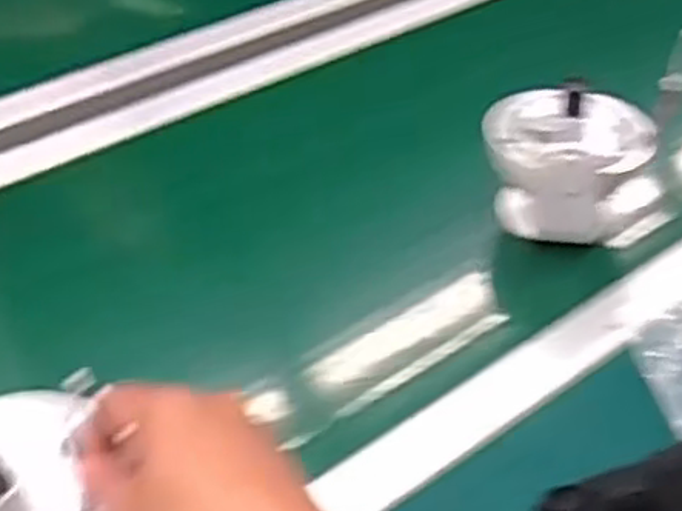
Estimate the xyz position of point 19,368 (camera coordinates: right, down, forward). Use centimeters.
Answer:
(-29.6, 10.8, 94.5)

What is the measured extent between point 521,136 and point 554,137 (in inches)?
0.98

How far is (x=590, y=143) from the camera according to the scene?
2.339 ft

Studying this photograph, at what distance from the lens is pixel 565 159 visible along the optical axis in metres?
0.670

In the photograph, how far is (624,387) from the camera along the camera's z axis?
2.037 feet

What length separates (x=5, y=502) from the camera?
0.450 meters

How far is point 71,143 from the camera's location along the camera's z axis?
0.899 metres

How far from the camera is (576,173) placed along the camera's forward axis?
67.3 cm

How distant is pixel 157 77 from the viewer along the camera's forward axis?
94.8cm

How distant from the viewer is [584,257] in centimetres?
72.9

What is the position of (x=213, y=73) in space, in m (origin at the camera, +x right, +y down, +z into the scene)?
(-0.117, -0.169, 0.968)

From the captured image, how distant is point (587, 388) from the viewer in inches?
24.62

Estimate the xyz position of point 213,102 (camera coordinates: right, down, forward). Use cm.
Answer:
(-11.3, -13.6, 92.8)
